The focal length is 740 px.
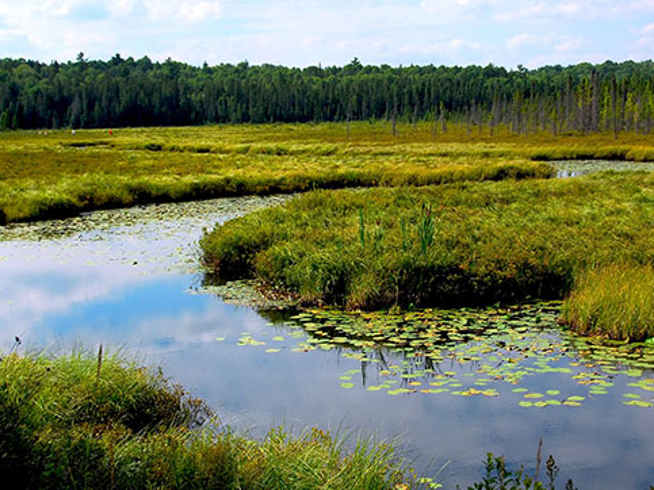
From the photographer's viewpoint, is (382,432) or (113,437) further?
(382,432)

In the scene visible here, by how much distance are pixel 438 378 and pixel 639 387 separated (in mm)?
2586

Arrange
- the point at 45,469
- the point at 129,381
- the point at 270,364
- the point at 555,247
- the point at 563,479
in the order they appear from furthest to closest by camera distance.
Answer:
the point at 555,247, the point at 270,364, the point at 129,381, the point at 563,479, the point at 45,469

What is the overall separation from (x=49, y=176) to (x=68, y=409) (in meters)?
33.7

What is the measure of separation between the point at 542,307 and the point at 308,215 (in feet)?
31.8

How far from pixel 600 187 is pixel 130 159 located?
120 feet

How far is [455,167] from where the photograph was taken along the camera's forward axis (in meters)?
43.5

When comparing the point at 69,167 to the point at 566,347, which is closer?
the point at 566,347

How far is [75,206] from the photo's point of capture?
29.8 m

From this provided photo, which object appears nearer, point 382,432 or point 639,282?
point 382,432

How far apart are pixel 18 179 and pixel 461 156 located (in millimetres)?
35470

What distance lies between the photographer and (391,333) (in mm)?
11935

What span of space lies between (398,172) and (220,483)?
36.4 m

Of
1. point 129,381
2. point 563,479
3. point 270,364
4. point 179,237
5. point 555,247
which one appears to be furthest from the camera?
point 179,237

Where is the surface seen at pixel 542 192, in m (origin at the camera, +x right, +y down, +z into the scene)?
(7.90, -1.91, 26.85)

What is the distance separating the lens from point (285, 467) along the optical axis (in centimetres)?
654

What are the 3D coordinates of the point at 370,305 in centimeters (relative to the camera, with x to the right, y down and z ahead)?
(81, 112, 1367)

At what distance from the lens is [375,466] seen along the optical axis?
650 centimetres

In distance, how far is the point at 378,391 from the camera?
968cm

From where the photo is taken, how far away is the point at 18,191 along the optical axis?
103 ft

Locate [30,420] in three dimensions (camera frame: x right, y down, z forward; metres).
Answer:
(-2.64, 1.56, 6.62)

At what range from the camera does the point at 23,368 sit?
26.7 feet

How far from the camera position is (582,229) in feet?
58.4
